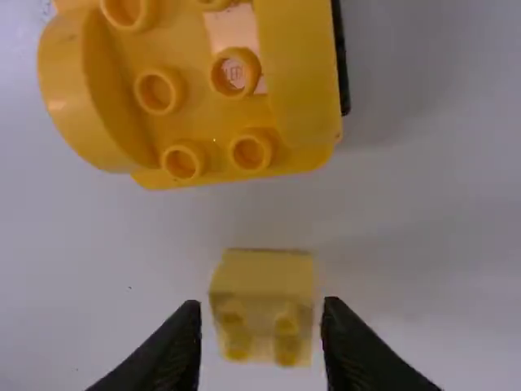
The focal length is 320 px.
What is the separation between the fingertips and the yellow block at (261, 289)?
0.009m
